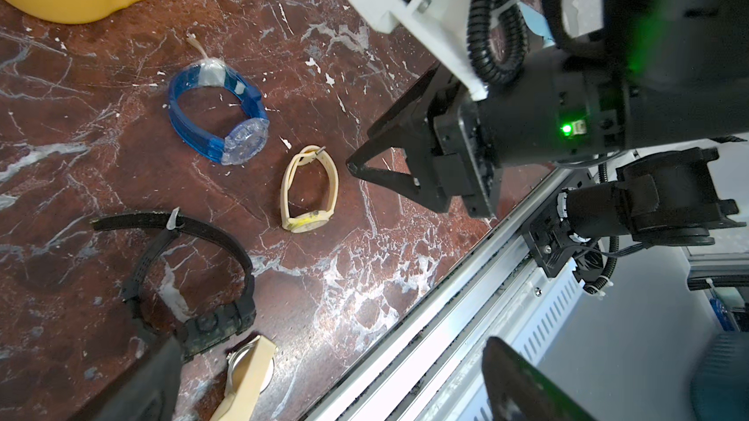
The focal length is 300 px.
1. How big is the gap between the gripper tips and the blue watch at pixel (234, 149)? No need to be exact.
15 cm
